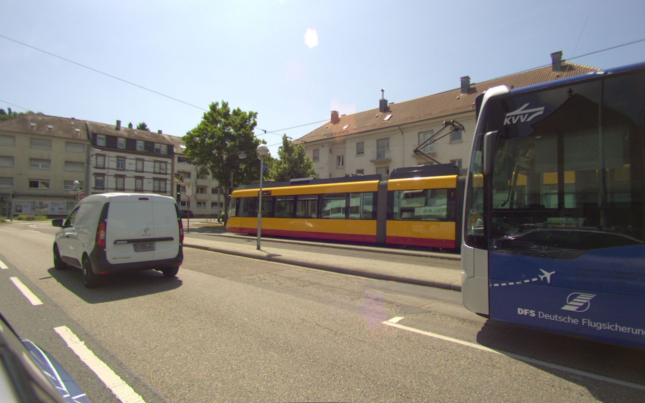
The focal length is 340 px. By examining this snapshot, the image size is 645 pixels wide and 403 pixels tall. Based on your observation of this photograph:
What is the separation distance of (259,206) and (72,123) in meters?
61.2

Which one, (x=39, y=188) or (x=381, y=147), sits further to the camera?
(x=39, y=188)

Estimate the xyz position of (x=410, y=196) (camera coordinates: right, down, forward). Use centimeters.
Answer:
(451, -17, 1625)

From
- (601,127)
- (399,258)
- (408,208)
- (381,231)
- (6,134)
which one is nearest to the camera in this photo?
(601,127)

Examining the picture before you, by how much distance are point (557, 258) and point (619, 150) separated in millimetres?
1126

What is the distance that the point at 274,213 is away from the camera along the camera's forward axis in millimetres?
19349

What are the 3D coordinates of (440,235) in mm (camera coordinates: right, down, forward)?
(4666, 1317, 12746)

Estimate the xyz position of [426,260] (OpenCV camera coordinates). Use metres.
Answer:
(3.51, 1.88, 10.77)

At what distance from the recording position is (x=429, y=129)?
30994mm

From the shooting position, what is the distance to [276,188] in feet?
63.6

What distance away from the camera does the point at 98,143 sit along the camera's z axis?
55512 mm

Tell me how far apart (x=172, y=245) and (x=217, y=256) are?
4.62m

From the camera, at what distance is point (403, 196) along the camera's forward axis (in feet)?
53.8

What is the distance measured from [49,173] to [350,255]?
57.8 metres

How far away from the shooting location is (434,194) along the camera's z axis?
1556 centimetres

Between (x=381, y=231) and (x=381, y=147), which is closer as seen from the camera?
(x=381, y=231)

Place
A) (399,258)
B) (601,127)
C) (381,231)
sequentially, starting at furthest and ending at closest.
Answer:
1. (381,231)
2. (399,258)
3. (601,127)

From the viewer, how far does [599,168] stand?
135 inches

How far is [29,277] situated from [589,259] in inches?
384

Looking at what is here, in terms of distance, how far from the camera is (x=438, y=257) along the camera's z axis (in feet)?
37.0

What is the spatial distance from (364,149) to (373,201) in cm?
2171

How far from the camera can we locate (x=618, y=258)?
3.03 meters
